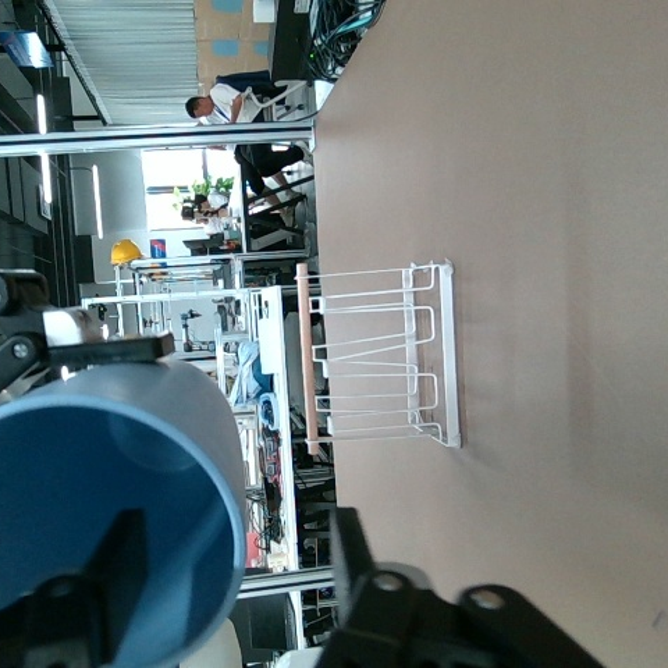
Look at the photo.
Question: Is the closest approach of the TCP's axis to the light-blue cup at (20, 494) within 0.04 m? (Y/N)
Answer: N

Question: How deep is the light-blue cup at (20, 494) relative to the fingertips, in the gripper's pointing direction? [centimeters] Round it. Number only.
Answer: 2

